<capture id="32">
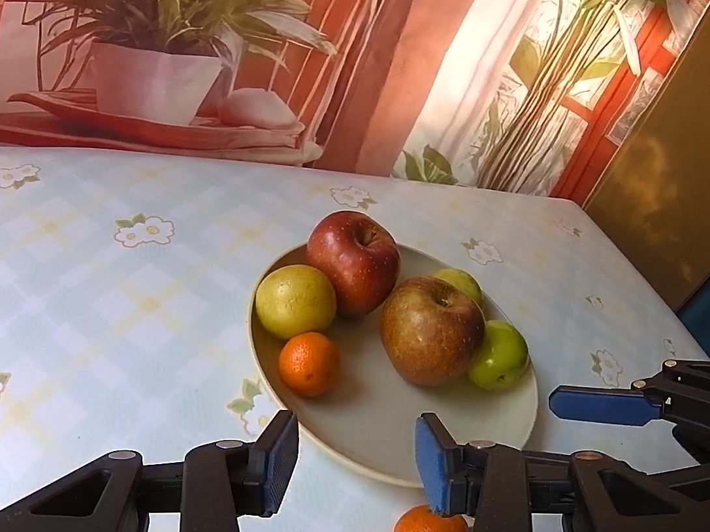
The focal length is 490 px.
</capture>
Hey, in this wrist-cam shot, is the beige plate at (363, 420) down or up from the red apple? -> down
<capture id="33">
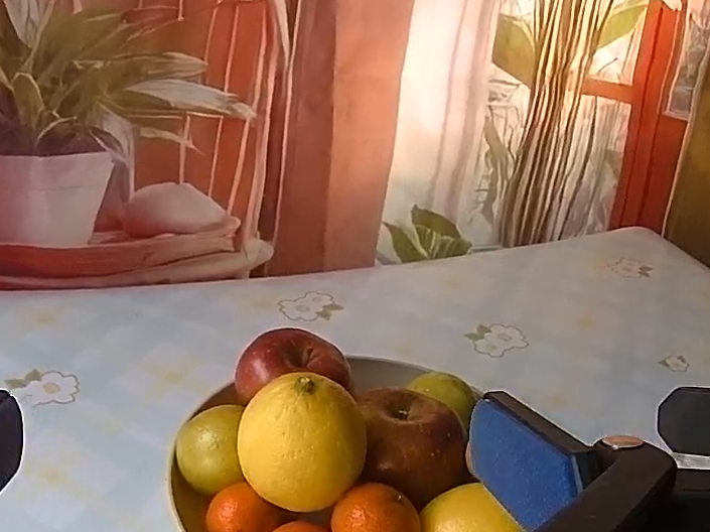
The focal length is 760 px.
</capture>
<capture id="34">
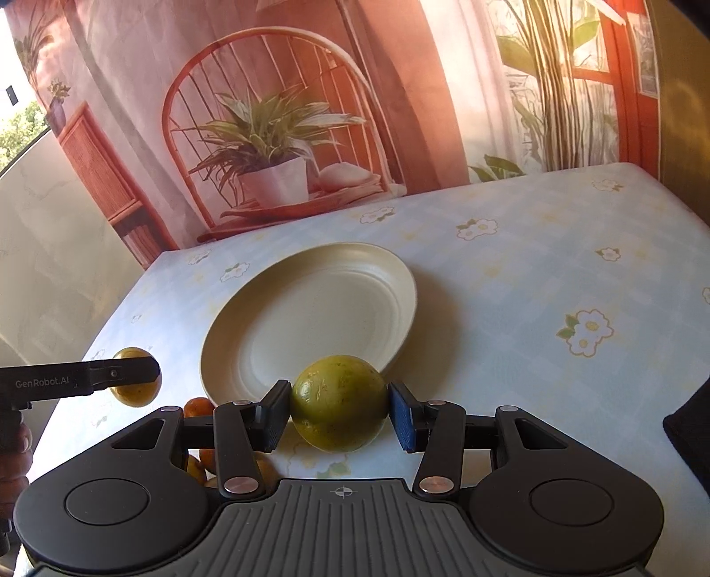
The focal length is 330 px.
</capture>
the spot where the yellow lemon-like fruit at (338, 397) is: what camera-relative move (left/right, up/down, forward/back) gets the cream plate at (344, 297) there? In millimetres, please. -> 4 mm to the left, then 44 mm down, then 177 mm back
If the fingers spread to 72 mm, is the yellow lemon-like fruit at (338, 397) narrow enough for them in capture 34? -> yes
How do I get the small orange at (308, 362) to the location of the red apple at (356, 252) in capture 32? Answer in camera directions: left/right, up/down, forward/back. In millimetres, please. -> 25 mm to the right, then 62 mm up, then 40 mm forward
